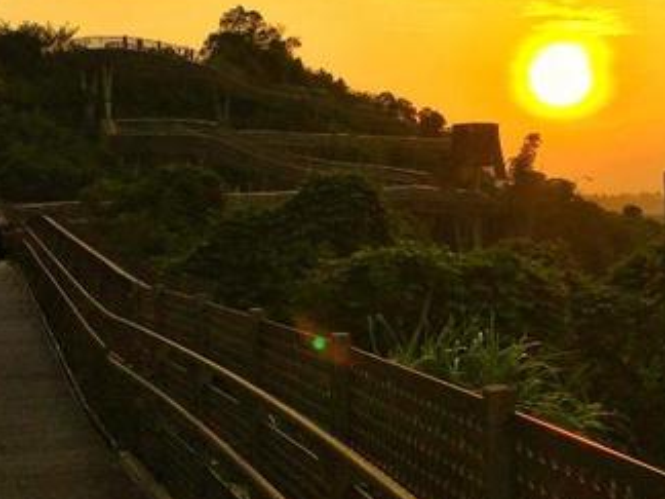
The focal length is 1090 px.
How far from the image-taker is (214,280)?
17206 mm

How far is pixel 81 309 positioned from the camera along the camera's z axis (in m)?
12.8

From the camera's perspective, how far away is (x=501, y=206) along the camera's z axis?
68530mm

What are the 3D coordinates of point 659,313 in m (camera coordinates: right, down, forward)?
(5.02, 0.98, 16.43)

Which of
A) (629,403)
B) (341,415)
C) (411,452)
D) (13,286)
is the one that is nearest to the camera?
(411,452)

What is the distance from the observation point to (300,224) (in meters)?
17.9

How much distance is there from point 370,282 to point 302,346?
7.33 metres

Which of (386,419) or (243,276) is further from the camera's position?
(243,276)

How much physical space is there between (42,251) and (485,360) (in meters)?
13.0

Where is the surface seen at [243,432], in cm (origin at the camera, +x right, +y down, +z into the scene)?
(-49, 101, 617)

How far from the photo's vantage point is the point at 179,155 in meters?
69.4

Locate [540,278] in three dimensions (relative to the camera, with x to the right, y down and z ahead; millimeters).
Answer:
(2572, 357, 13355)

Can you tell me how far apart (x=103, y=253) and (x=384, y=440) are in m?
8.30

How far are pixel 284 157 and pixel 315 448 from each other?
58.9 meters

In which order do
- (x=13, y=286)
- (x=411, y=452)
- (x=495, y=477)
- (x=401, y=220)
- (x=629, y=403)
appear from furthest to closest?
(x=13, y=286) → (x=401, y=220) → (x=629, y=403) → (x=411, y=452) → (x=495, y=477)

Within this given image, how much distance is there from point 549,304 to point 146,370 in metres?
5.97

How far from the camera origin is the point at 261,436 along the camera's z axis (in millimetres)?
5813

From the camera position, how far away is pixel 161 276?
9406 mm

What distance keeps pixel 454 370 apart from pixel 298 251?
8033 mm

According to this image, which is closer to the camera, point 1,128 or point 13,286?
point 13,286

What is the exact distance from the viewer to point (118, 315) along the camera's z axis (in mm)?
10300

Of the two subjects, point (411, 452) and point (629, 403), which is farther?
point (629, 403)

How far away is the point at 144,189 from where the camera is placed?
28926 mm
